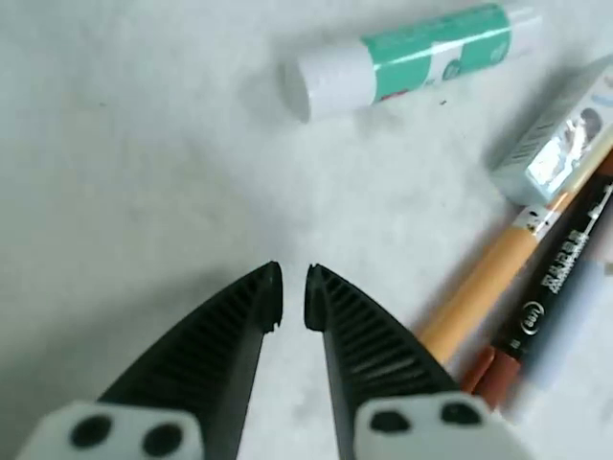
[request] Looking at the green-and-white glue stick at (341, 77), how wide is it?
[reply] 0.9 in
